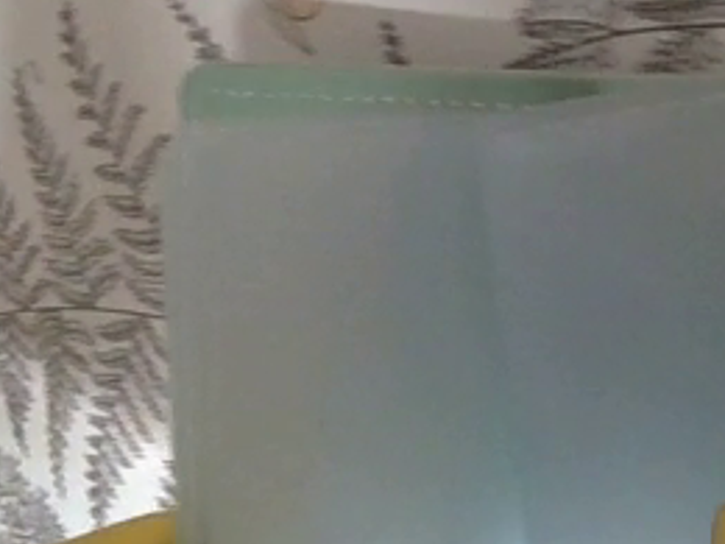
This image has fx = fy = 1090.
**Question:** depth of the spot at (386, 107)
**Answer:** 13.5 centimeters.

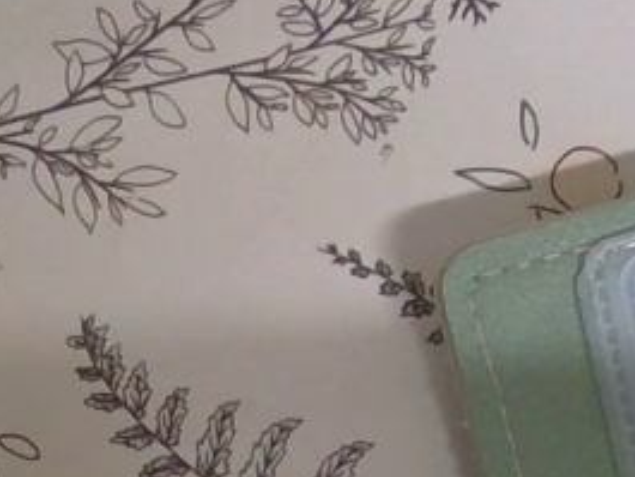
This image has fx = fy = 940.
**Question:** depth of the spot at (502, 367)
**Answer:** 9.5 centimeters.

